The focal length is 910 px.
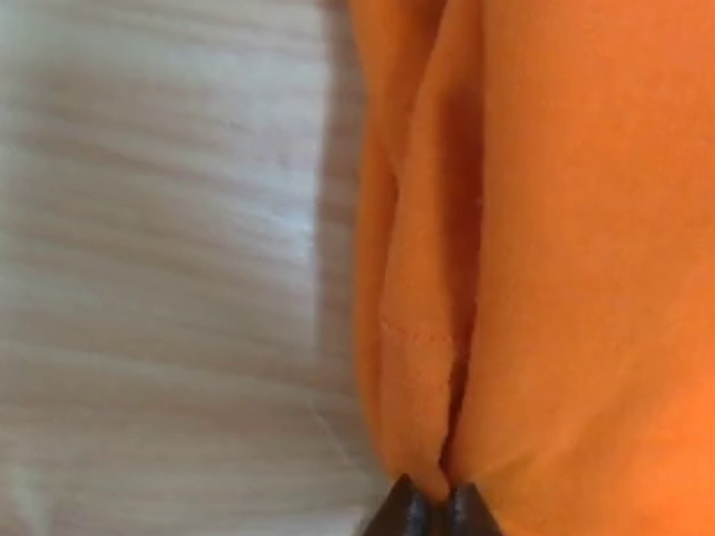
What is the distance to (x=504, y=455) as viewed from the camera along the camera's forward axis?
138mm

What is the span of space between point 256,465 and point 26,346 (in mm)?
38

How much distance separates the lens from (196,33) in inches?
4.75

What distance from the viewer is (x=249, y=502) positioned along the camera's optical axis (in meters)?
0.14

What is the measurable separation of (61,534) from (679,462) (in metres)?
0.10

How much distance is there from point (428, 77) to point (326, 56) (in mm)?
14

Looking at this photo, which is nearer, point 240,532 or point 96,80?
point 96,80

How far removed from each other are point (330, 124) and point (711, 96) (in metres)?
0.06

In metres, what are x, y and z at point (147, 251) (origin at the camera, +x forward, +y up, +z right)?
(0.126, 0.002, -0.028)

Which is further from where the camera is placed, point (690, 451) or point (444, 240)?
point (690, 451)

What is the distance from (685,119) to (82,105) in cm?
8.3

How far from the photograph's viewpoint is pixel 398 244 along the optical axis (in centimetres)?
12.8

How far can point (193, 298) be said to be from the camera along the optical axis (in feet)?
0.43

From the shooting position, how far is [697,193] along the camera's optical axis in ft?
0.45

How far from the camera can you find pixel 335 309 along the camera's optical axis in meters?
0.14

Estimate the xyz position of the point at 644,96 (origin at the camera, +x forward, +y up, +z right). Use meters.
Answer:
(0.129, 0.024, 0.041)

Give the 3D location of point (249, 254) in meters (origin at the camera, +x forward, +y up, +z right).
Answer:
(0.131, 0.002, -0.015)

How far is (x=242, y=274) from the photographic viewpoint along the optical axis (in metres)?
0.13

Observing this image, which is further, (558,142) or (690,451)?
(690,451)

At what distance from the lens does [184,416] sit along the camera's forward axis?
0.442ft

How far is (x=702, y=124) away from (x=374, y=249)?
2.04 inches
